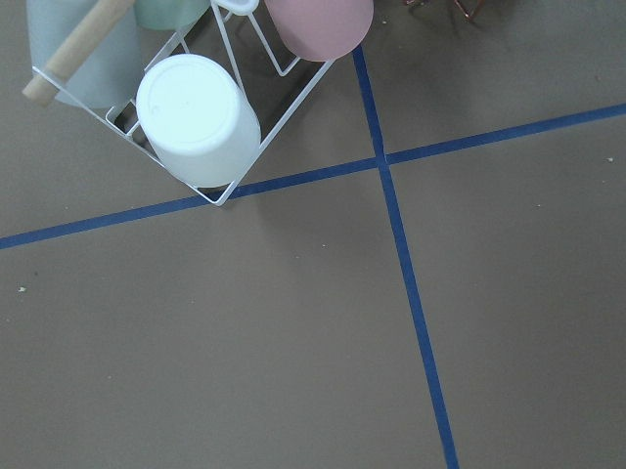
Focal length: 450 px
**Question:** Is the surface at column 17, row 251 less than 20 inches from the camera? Return a boolean.
**Answer:** True

**Question:** how far away is the surface at column 109, row 356 from the surface at column 238, row 337
**Answer:** 4.6 inches.

**Question:** Checking: how far is the surface at column 227, row 327 from my camera right now?
**Answer:** 16.0 inches.

